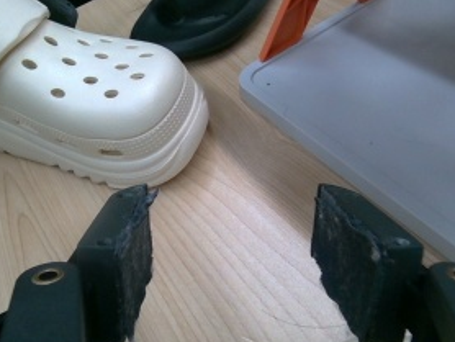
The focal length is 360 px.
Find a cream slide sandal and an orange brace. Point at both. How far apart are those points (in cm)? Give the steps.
Cream slide sandal: at (66, 97), depth ≈ 21.3 cm
Orange brace: at (297, 22), depth ≈ 27.0 cm
Offset in the image plane ≈ 17.1 cm
Depth offset = 27.0 − 21.3 = 5.7 cm
Total distance = √(offset in the image plane² + depth offset²) = √(17.1² + 5.7²) = 18.0 cm
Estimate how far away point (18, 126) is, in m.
0.246
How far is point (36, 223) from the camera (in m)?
0.244
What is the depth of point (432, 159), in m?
0.202
